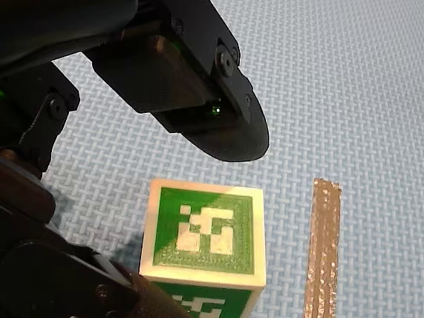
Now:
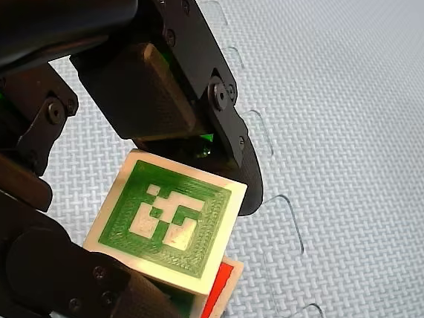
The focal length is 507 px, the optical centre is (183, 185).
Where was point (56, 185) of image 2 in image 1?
[420, 198]
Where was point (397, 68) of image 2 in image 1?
out of view
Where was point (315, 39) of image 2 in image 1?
out of view
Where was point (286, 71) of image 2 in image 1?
out of view
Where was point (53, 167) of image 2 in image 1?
[416, 180]
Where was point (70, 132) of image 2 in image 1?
out of view
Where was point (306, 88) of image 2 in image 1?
out of view
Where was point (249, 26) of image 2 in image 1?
out of view
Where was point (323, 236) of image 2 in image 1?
out of view
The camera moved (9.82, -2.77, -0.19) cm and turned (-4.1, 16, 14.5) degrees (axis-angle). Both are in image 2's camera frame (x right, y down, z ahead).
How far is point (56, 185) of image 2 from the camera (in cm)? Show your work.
Same point in image 1: (420, 198)
Lens distortion: too large to triangulate
Estimated depth: about 21.6 cm
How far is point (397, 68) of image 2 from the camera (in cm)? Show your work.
Same point in image 1: out of view, so can't triangulate
Estimated depth: about 32.0 cm
